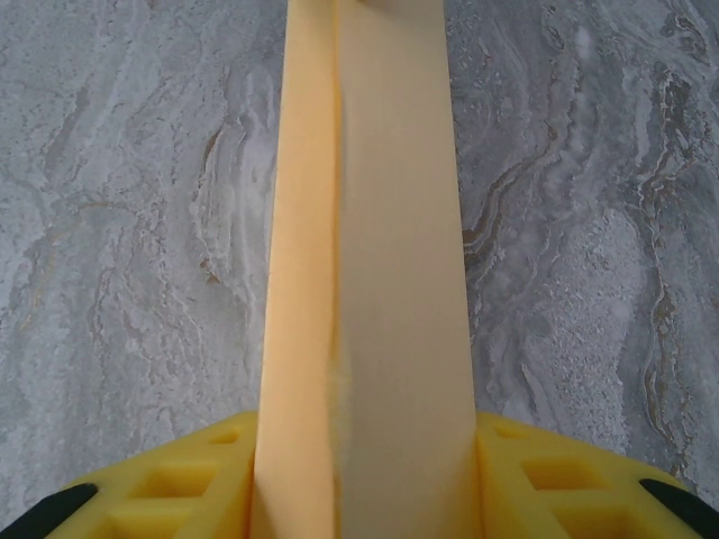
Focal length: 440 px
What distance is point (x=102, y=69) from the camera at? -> 19.7 cm.
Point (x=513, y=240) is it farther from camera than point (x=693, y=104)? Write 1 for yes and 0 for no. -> 0
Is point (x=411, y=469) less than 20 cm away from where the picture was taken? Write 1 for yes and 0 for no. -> 1
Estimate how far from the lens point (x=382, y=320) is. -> 7.8 cm.
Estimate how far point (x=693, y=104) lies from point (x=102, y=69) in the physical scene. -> 39.0 cm.
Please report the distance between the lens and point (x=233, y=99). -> 21.1 cm.
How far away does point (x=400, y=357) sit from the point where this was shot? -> 7.6 cm.
